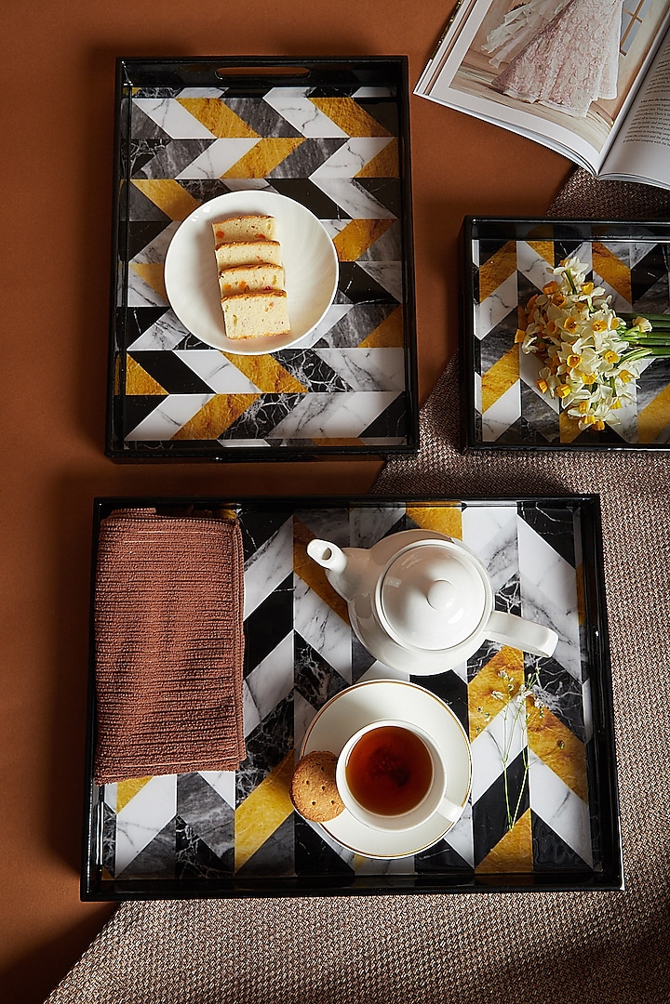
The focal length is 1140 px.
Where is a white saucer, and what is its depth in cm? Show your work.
Location: (405, 710)
Opposite edges: (379, 680), (407, 854)
Apparent size = sqrt((407 - 379)^2 + (854 - 680)^2) = 176 px
Actual size ≈ 14.9 cm
Depth = focal length * actual size / apparent size = 1140 * 14.9 / 176 = 96.5 cm
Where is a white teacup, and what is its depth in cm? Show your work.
Location: (394, 777)
Opposite edges: (345, 743), (455, 820)
Apparent size = sqrt((455 - 345)^2 + (820 - 743)^2) = 134 px
Actual size ≈ 11.0 cm
Depth = focal length * actual size / apparent size = 1140 * 11.0 / 134 = 93.6 cm
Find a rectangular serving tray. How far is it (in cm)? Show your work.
Location: (335, 660)
Opposite edges: (86, 825), (604, 640)
Apparent size = sqrt((604 - 86)^2 + (825 - 640)^2) = 550 px
Actual size ≈ 47.9 cm
Depth = focal length * actual size / apparent size = 1140 * 47.9 / 550 = 99.3 cm
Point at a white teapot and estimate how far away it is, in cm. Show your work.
Location: (424, 602)
Opposite edges: (307, 552), (553, 653)
Apparent size = sqrt((553 - 307)^2 + (653 - 552)^2) = 266 px
Actual size ≈ 20.5 cm
Depth = focal length * actual size / apparent size = 1140 * 20.5 / 266 = 87.9 cm
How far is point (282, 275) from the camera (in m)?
1.021
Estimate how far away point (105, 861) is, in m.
0.979
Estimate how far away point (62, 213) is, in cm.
107.4
